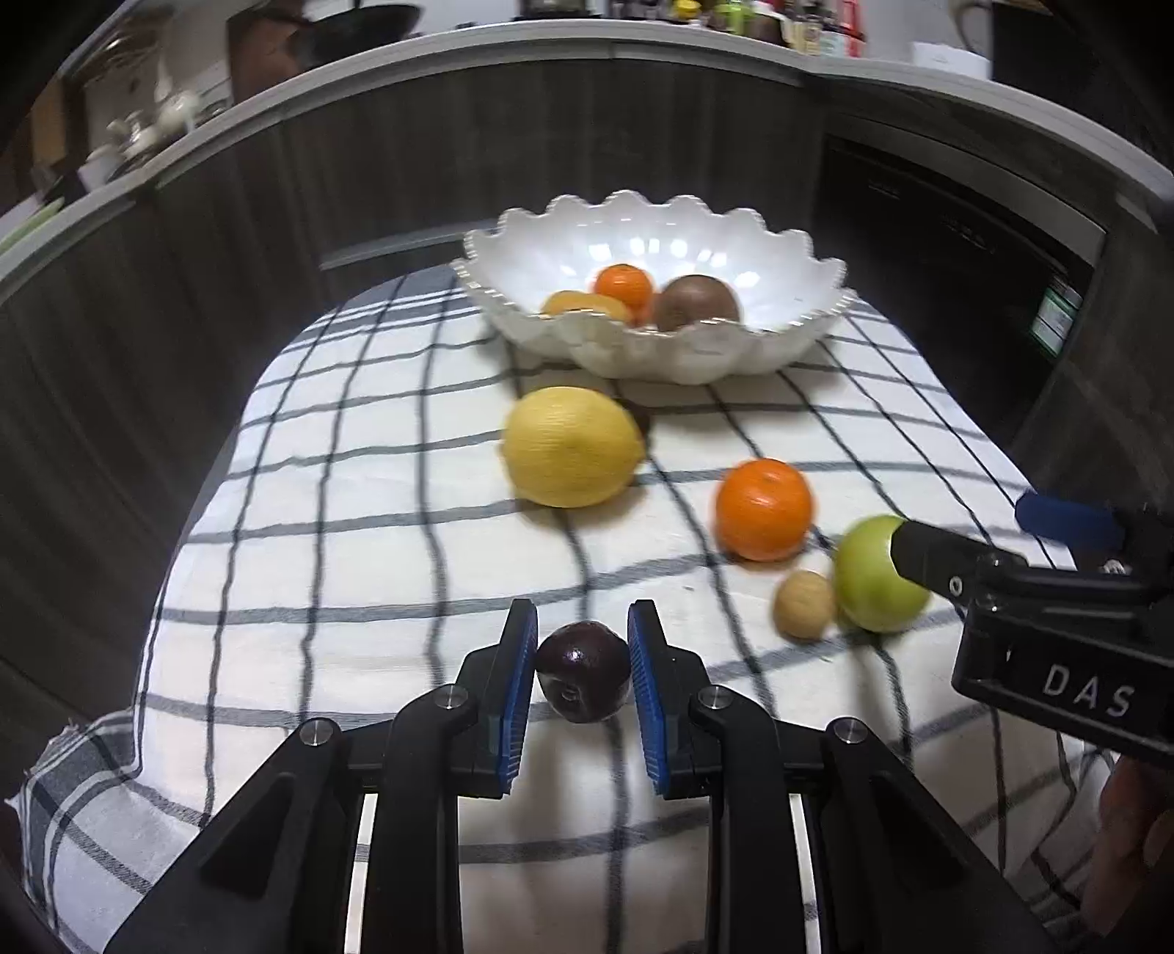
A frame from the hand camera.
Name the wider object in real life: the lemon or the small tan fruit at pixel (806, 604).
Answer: The lemon.
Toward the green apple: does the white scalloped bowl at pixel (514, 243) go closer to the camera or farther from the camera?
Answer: Closer.
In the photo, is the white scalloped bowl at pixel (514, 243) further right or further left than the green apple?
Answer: Left.
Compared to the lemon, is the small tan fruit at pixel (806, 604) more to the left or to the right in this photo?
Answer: Right.
